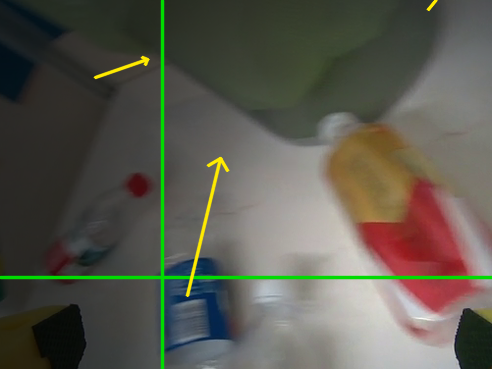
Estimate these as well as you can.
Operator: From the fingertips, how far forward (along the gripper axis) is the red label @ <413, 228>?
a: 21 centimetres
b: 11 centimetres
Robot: b: 11 centimetres
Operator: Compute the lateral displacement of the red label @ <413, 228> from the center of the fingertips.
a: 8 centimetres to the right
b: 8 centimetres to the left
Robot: a: 8 centimetres to the right
